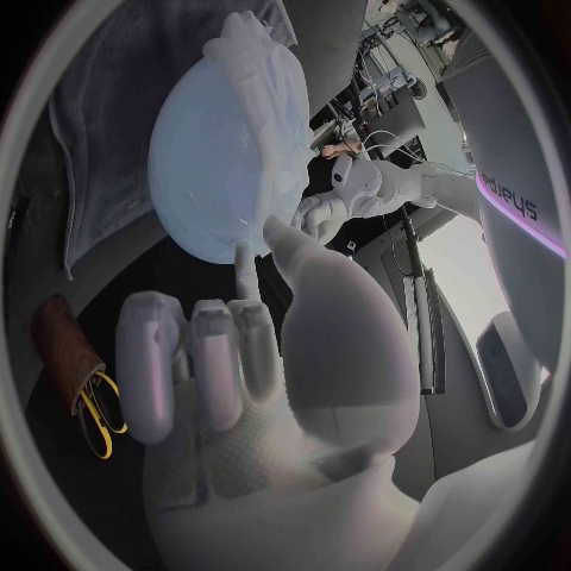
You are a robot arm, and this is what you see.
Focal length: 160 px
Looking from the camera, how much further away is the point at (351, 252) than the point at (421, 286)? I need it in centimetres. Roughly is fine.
245
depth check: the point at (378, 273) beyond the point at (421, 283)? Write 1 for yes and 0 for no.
1
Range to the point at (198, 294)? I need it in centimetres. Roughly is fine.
66
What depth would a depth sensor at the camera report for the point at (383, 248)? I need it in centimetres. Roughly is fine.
232
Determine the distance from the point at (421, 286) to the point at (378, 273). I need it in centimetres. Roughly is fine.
188
